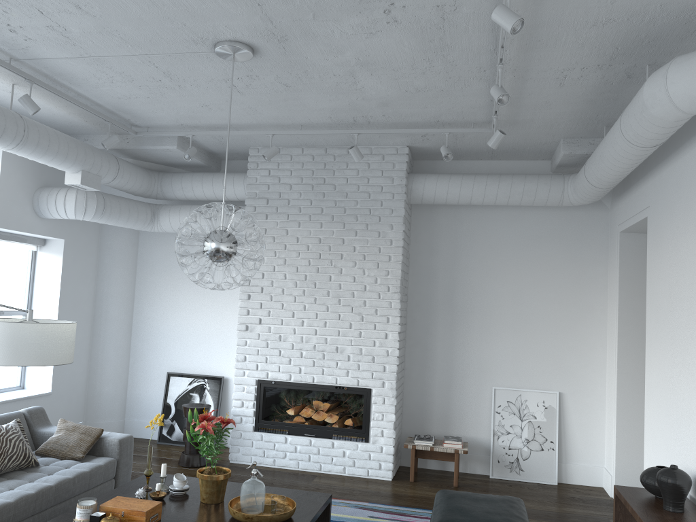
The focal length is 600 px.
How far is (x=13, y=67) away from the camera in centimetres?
423

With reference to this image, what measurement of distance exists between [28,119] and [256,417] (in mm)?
3369

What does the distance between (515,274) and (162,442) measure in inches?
166

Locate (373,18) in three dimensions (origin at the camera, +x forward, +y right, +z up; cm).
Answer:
(336, 14, 135)

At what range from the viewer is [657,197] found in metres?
4.45

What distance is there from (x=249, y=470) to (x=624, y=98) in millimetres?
4569

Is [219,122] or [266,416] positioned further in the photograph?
[266,416]

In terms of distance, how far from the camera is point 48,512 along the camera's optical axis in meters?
3.79

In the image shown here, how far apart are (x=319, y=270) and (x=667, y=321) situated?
313cm

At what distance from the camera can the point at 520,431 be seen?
5986 mm

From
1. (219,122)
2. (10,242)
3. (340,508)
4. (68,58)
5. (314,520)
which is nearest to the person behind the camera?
(314,520)

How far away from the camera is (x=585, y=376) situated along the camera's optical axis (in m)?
5.96

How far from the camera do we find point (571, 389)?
598 cm

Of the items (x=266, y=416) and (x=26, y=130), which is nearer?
(x=26, y=130)

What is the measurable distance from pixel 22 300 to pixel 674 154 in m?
41.0

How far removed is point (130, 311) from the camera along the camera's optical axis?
22.9 feet

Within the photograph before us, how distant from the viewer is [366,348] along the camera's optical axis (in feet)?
19.2

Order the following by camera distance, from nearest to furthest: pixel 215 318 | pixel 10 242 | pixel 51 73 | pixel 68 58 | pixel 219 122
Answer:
1. pixel 68 58
2. pixel 51 73
3. pixel 219 122
4. pixel 10 242
5. pixel 215 318

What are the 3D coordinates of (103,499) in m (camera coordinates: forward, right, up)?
(3.56, -1.45, -1.41)

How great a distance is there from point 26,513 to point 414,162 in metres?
4.69

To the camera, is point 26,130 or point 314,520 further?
point 26,130

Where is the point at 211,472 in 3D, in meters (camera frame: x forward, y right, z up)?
(3.64, -0.83, -1.28)

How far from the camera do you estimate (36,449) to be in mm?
4667
